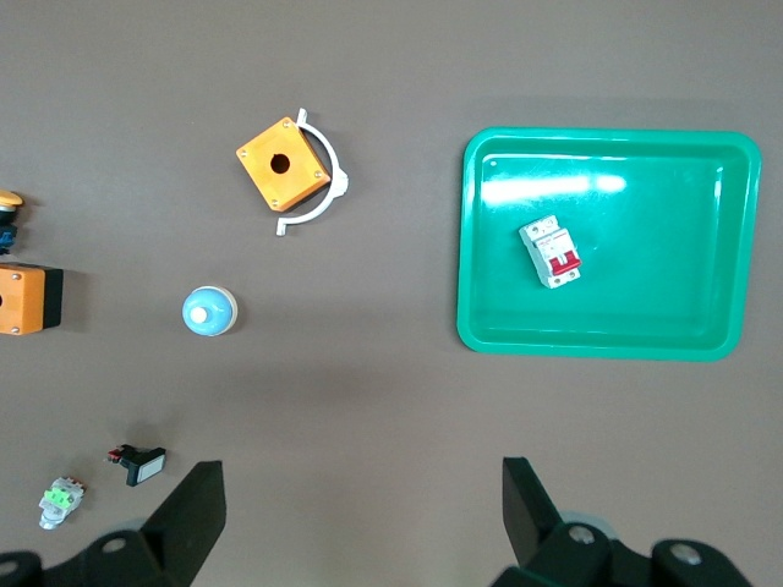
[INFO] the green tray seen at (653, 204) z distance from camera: 56.2 centimetres
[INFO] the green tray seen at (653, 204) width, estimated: 33.3 centimetres
